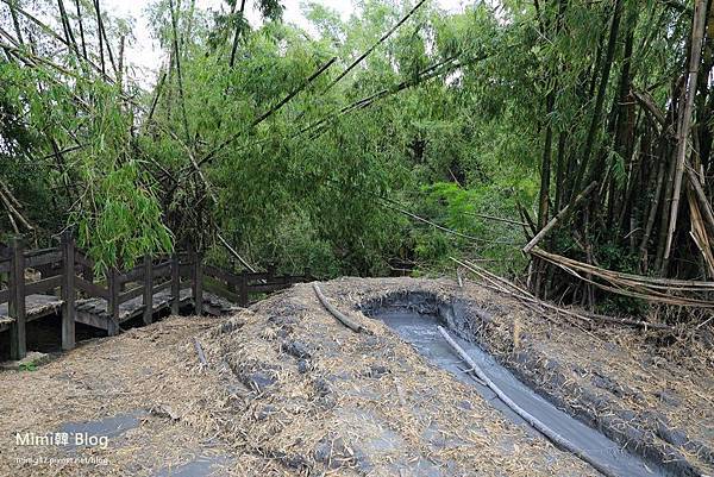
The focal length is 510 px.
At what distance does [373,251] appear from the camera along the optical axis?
9.98 meters

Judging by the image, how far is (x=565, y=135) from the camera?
4.68 metres

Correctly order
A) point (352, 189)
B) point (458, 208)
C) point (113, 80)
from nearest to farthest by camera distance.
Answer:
point (113, 80) → point (352, 189) → point (458, 208)

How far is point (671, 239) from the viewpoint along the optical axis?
4137 mm

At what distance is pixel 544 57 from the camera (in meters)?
4.45

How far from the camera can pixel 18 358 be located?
4.13 m

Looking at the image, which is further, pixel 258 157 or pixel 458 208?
pixel 458 208

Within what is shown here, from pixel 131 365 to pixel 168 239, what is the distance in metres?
1.73

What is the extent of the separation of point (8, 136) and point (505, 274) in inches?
234

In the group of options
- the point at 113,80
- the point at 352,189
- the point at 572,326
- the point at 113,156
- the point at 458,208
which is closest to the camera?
the point at 113,156

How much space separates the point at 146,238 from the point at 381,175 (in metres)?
4.39

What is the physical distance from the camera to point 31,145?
559 cm

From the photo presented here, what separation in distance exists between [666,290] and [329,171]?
13.0 feet

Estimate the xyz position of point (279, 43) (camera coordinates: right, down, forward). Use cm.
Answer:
(-103, -257, 671)

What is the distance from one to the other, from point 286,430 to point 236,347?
130cm

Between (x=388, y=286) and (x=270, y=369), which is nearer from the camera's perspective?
(x=270, y=369)

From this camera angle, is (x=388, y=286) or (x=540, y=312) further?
(x=388, y=286)

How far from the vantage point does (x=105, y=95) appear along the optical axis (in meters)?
2.86

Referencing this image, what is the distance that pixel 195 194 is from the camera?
6.68m

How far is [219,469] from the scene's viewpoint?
2531 millimetres

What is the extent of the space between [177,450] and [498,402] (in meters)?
1.97

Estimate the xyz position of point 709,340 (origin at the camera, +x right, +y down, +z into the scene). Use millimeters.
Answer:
(2734, 793, 3949)

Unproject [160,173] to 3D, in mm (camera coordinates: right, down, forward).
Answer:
(-2368, -787, 6129)
